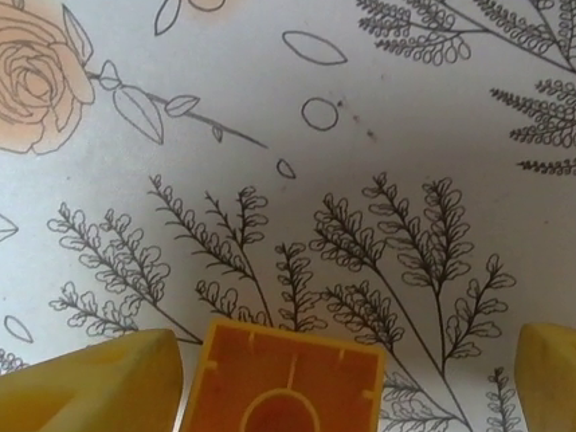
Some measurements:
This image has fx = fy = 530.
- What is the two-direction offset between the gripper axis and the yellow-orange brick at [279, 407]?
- left 1.2 cm; down 0.6 cm
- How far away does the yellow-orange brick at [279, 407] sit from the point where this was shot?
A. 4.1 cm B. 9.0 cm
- B.
